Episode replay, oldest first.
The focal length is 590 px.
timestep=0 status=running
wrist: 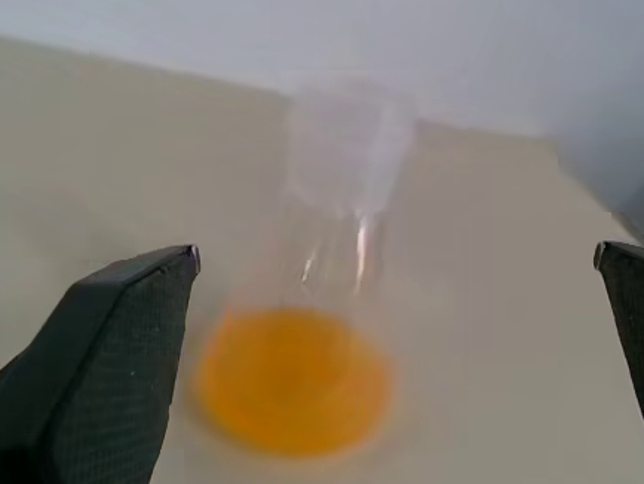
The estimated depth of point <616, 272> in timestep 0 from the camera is 9.4 cm.
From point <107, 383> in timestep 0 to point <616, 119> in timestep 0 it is 83.8 cm.
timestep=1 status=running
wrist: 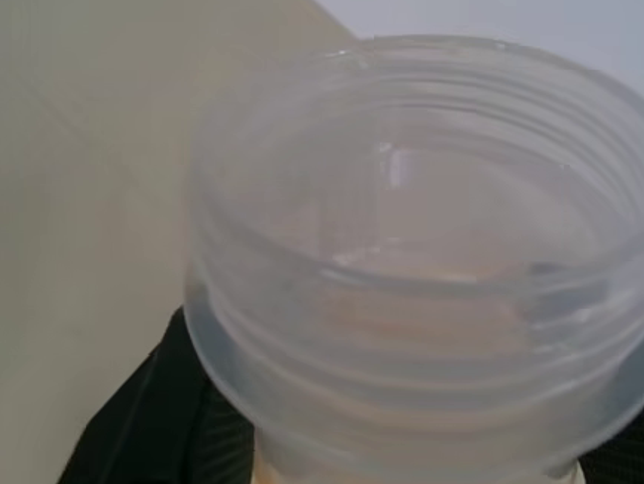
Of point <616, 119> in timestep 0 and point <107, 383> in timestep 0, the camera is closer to point <107, 383> in timestep 0.
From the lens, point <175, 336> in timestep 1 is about 7.5 cm away.
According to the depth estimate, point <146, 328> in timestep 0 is 8.1 cm from the camera.
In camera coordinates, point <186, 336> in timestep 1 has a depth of 7.5 cm.
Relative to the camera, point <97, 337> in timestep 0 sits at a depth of 6.7 cm.
